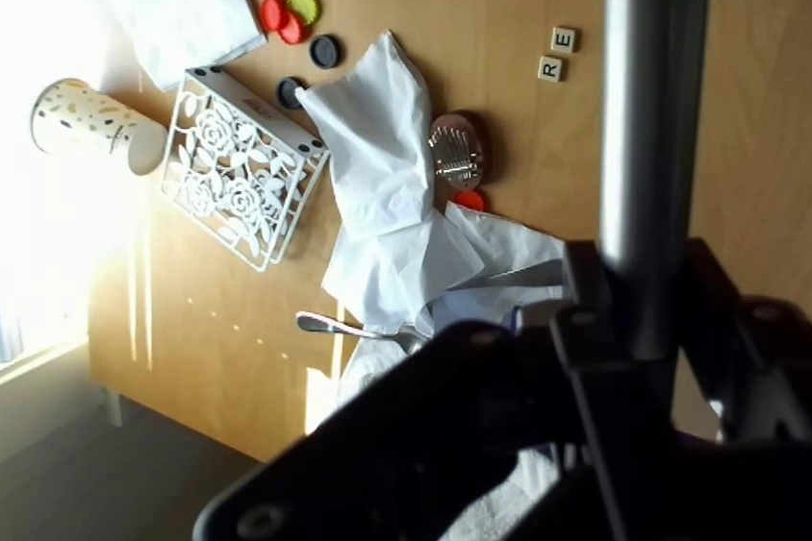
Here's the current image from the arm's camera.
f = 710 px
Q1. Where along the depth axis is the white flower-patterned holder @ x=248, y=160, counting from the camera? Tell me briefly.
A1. Roughly 0.691 m.

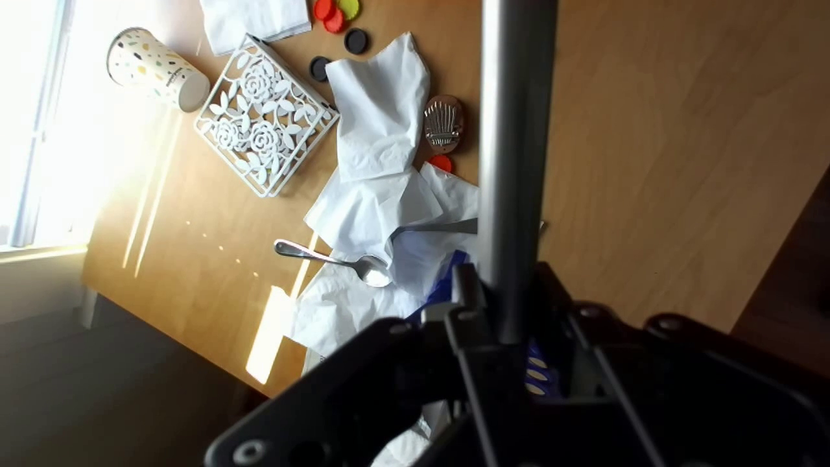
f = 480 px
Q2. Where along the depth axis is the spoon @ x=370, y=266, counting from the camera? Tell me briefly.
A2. Roughly 0.629 m.

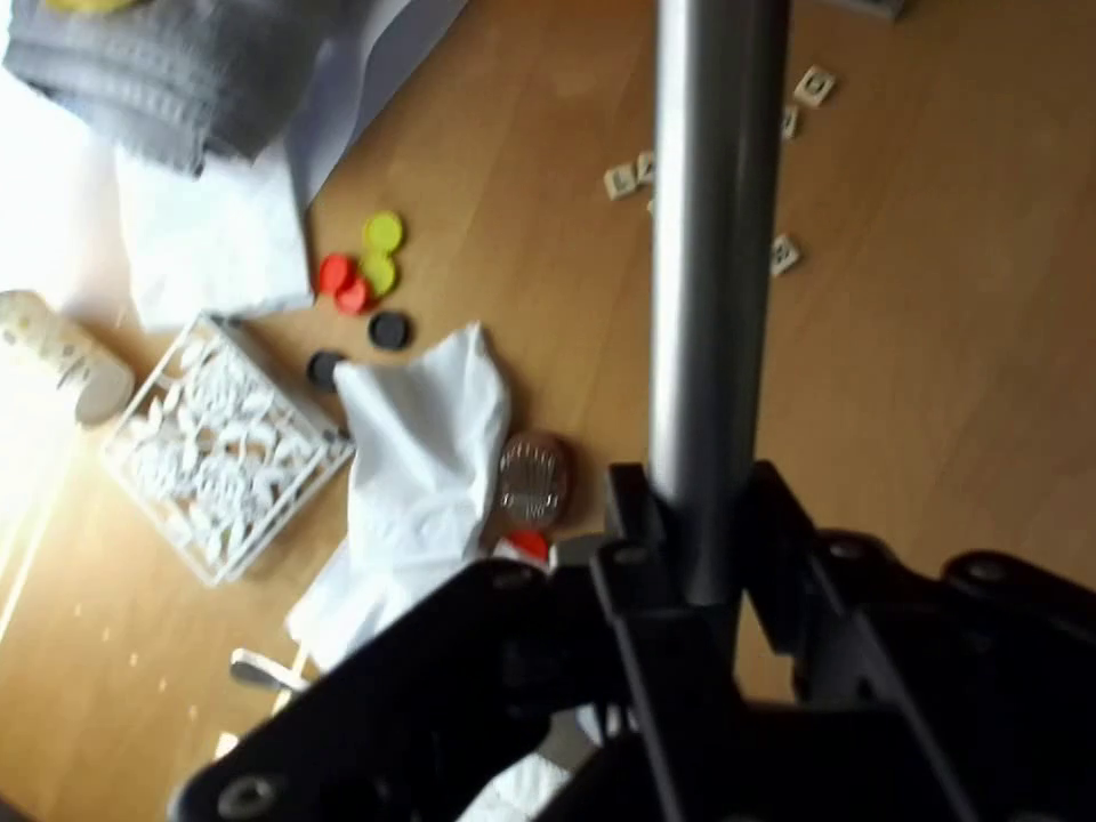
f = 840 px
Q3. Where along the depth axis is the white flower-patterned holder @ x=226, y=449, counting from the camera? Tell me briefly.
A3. Roughly 0.636 m.

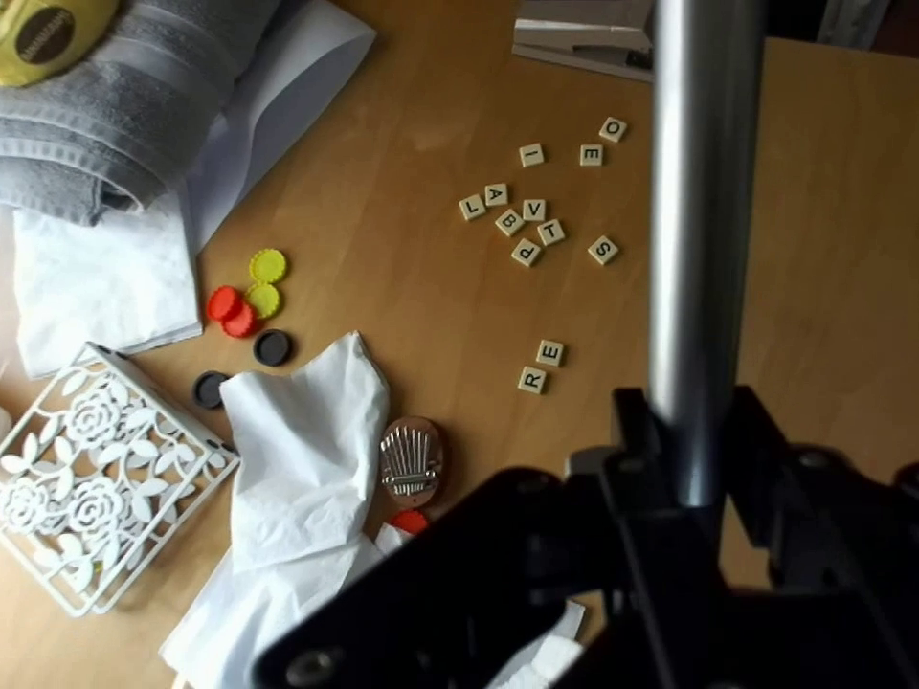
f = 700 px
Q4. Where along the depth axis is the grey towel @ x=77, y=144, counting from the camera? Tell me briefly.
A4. Roughly 0.548 m.

